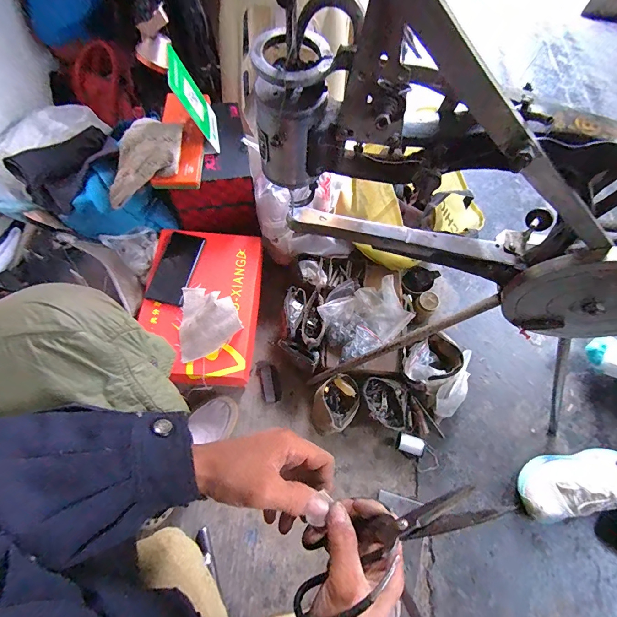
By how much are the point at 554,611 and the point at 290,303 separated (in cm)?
72.2

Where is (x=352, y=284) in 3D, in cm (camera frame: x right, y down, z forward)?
(9.0, -4.8, 70.4)

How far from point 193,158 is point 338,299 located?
375mm

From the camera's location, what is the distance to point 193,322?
0.621 meters

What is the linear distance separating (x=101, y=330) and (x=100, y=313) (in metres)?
0.019

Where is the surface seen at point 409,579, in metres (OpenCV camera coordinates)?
(0.179, 0.478, 0.609)

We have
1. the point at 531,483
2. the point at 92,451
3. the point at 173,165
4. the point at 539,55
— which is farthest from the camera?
the point at 539,55

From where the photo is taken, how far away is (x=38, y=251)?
637 millimetres

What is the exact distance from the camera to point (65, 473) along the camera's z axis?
0.863ft

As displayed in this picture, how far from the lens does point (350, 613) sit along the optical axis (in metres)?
0.257

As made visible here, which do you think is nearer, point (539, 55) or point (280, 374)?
point (280, 374)

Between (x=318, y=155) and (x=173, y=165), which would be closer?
(x=318, y=155)

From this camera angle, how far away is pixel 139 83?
2.544 feet

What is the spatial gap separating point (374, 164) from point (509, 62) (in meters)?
1.185

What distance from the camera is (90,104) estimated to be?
2.614ft

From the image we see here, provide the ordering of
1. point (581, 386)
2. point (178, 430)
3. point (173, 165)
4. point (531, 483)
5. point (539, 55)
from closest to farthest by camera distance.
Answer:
point (178, 430) → point (173, 165) → point (531, 483) → point (581, 386) → point (539, 55)

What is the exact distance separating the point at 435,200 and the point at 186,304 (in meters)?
0.491

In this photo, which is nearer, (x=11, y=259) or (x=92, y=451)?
(x=92, y=451)

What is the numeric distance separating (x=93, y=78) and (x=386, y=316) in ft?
2.748

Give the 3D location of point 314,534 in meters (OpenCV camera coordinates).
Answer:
(0.005, 0.215, 0.328)

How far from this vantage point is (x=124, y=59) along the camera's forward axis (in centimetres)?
74.2

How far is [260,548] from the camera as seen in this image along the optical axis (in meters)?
0.613

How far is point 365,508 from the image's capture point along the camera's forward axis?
1.066ft
